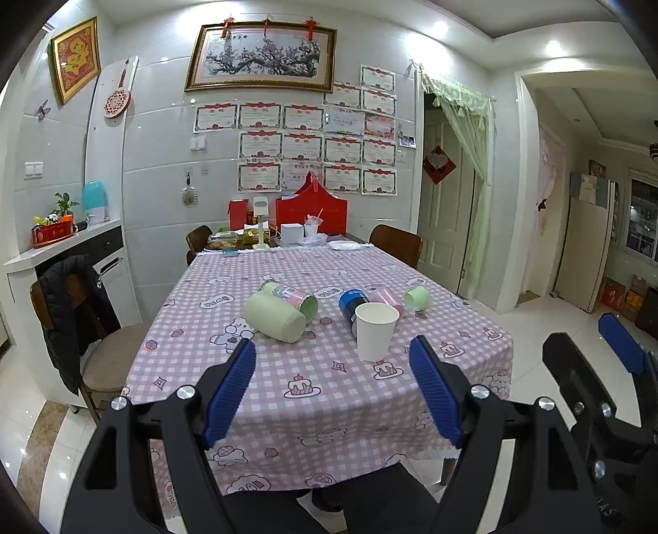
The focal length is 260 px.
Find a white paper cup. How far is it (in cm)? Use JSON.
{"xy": [375, 318], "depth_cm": 40.5}
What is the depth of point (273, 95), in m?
1.283
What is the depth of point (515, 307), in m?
2.223
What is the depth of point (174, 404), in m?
0.063
